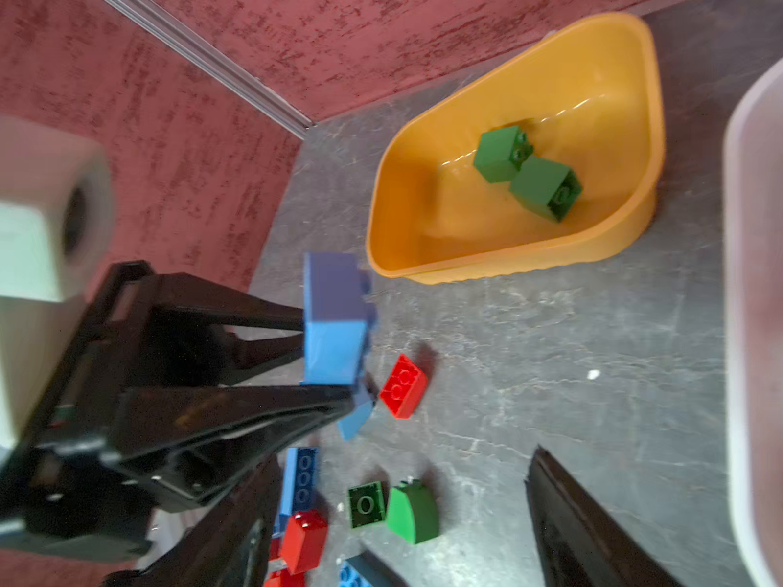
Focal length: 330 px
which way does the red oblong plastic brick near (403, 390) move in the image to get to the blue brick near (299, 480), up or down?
Down
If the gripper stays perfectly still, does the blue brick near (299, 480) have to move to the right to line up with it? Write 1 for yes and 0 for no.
1
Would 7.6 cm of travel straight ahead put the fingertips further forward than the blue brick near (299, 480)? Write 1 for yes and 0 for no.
0
